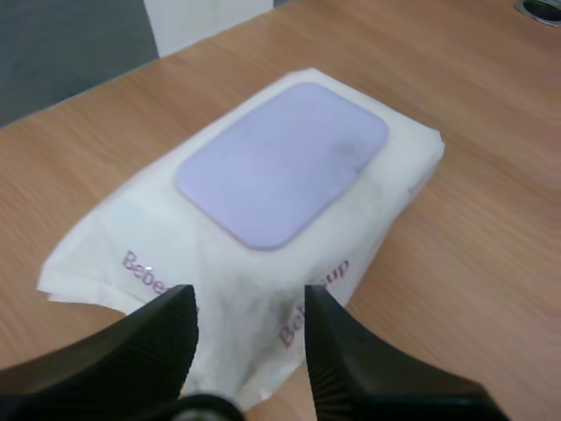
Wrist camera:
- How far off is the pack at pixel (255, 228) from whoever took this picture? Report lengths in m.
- About 0.146m.
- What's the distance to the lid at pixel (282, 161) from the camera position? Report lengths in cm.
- The lid at pixel (282, 161) sits about 16.5cm away.
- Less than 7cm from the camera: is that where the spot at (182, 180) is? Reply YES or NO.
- NO
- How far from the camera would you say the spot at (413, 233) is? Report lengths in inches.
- Depth: 9.6in.
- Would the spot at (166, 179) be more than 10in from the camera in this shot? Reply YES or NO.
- NO
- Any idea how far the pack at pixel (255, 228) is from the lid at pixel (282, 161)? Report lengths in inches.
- Somewhere around 1.5in.
